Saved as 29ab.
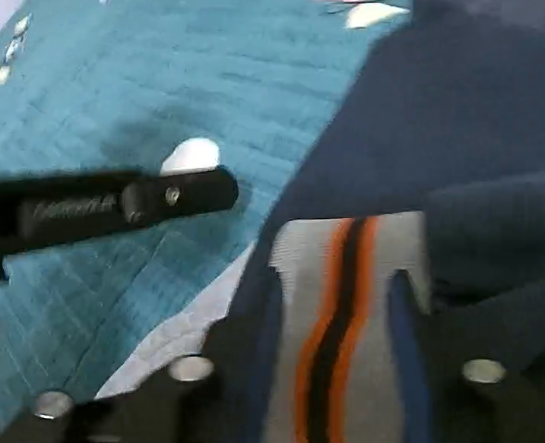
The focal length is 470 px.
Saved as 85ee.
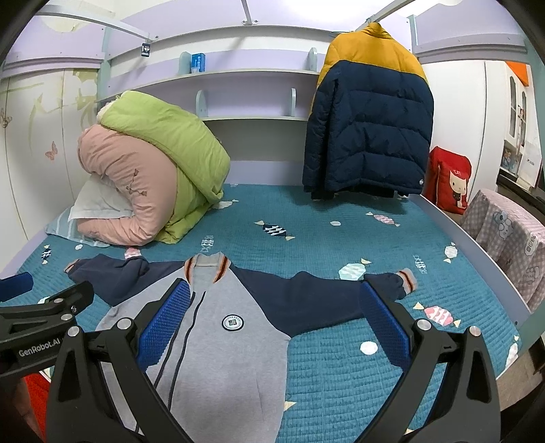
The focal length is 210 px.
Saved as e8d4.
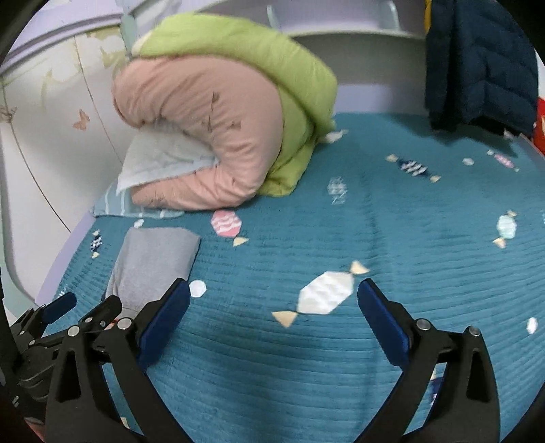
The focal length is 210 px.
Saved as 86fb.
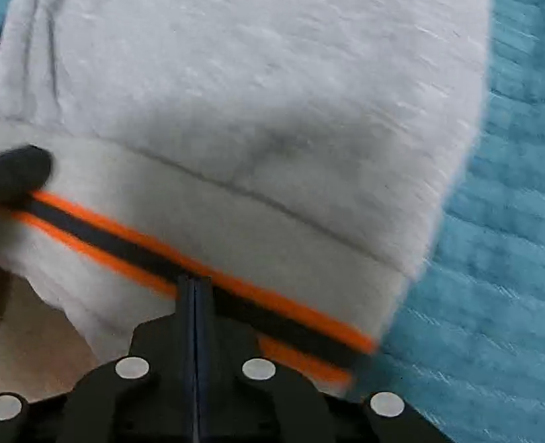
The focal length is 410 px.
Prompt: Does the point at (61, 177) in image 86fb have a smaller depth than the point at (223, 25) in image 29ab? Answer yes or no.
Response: yes

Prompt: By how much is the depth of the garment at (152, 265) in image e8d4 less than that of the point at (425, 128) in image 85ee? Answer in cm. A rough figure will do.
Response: 23 cm

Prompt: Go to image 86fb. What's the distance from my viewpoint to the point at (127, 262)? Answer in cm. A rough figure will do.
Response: around 13 cm

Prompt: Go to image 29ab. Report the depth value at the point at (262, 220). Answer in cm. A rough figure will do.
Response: around 21 cm

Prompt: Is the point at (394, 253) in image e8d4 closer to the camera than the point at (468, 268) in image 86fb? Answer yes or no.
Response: no

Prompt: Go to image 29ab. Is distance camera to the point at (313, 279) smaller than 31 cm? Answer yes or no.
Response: yes

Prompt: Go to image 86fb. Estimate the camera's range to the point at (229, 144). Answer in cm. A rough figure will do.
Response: around 13 cm

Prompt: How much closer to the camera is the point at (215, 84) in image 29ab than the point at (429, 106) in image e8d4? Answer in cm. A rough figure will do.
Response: 18 cm

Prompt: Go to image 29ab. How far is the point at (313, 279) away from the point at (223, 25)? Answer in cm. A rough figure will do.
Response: around 23 cm

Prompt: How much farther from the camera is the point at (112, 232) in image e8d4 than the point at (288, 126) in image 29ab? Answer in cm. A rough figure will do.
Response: 33 cm

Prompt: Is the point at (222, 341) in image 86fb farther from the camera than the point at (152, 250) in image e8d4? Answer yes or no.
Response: no

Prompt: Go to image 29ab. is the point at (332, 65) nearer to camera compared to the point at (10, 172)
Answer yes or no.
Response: yes

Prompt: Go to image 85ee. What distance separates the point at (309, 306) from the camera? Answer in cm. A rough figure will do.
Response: around 46 cm

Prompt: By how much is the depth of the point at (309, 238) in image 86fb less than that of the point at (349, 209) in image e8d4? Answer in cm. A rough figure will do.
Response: 30 cm

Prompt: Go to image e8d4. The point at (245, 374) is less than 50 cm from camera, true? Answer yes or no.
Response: yes

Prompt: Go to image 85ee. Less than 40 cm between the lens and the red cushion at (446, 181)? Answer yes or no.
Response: no

